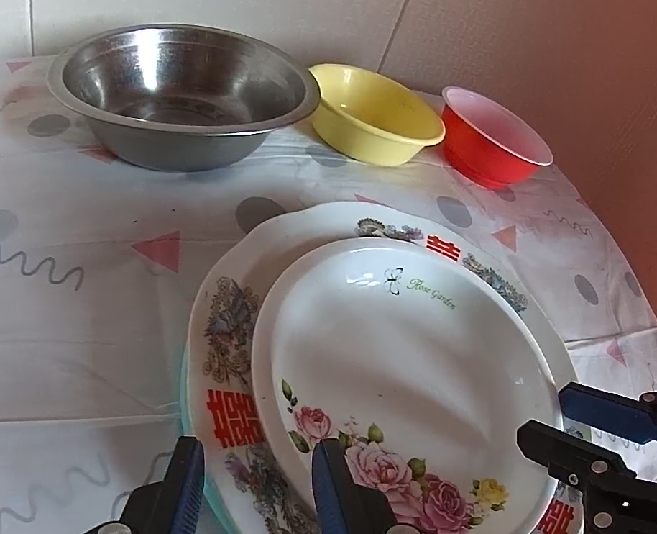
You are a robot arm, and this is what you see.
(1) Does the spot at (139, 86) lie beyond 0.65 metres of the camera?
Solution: No
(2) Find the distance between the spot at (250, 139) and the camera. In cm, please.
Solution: 24.8 centimetres
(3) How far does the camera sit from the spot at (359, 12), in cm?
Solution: 44.3 centimetres
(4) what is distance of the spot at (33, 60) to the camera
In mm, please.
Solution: 316 millimetres
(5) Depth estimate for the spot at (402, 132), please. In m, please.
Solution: 0.365 metres
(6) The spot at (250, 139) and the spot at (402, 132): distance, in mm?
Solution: 164 millimetres
